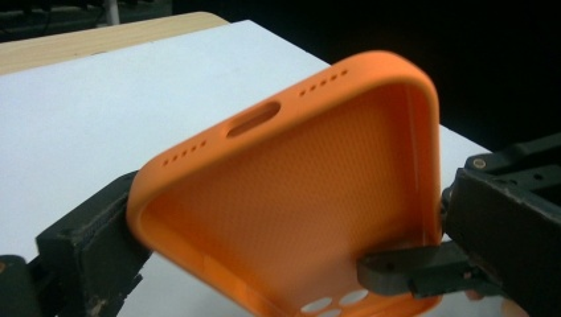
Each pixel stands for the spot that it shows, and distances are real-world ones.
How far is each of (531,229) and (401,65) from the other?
4.5 cm

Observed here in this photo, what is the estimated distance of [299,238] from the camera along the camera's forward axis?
0.10 m

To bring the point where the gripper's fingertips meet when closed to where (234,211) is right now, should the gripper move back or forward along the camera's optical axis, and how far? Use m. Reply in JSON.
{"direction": "back", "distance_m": 0.028}

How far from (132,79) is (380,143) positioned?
1.001ft

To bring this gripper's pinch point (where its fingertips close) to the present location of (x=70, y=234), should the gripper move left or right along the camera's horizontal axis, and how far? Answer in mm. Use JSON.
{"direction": "left", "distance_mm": 50}

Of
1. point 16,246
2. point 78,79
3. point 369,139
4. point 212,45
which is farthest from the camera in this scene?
point 212,45

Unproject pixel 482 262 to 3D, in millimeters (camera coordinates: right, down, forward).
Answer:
(53, 27, 75)

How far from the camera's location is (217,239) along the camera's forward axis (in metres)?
0.09

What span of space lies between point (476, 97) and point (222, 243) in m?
0.81

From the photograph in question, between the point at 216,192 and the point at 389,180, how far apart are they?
53 mm

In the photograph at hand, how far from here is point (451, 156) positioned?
1.182ft

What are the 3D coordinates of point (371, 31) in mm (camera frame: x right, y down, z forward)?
(266, -376, 840)

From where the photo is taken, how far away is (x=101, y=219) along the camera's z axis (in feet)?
0.20

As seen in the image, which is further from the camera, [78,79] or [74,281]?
[78,79]

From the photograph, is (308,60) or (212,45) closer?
(212,45)

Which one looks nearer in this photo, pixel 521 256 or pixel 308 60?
pixel 521 256

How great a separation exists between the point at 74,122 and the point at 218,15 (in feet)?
4.40

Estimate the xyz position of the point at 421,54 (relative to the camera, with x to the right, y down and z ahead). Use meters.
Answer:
(0.375, -0.277, 0.760)

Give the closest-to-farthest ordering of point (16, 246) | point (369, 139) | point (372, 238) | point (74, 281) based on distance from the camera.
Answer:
point (74, 281), point (369, 139), point (372, 238), point (16, 246)

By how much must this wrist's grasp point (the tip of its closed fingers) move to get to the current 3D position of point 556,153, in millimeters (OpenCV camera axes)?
(108, -9, 8)

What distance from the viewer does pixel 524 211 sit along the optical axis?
62mm

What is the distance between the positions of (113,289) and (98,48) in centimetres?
40.1

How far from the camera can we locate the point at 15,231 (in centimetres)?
17.6

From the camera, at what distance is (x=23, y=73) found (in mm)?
273

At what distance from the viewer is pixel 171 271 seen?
0.18m

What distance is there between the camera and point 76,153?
0.739 ft

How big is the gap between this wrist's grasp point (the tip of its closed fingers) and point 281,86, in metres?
0.28
